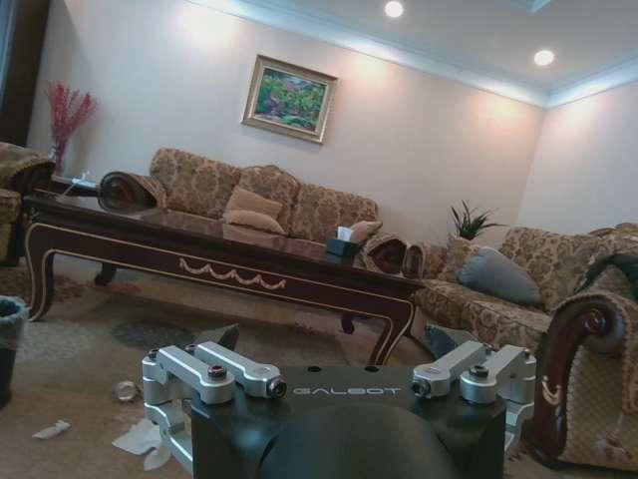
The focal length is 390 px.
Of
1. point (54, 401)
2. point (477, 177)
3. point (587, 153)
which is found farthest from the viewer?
point (477, 177)

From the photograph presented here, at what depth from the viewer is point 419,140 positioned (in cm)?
404.1

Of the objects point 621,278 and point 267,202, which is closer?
point 621,278

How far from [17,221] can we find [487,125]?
4189mm

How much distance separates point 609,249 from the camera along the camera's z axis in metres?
2.070

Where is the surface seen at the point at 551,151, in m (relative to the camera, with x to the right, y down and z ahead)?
(2.453, -0.935, 3.995)

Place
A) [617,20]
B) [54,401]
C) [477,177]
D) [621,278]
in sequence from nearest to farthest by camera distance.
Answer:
[54,401], [621,278], [617,20], [477,177]

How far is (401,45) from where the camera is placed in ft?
12.892

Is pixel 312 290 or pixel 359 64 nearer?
pixel 312 290

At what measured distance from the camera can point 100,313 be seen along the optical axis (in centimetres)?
188.7

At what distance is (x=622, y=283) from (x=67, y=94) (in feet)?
13.437

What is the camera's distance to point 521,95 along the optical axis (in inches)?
163.34

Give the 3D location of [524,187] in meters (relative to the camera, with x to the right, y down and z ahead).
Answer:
(2.310, -0.599, 4.253)

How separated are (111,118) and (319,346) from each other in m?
2.991

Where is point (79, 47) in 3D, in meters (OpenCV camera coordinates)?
(-2.163, -1.787, 3.550)

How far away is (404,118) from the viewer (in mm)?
4002

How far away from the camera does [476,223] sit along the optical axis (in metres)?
3.865

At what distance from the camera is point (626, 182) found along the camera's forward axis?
3.060 meters

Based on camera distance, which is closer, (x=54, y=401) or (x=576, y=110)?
(x=54, y=401)

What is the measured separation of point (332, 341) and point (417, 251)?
1.014 m

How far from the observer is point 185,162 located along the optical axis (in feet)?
11.404

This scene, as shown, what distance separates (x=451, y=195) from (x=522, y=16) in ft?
5.547

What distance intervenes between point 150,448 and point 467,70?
14.202 feet
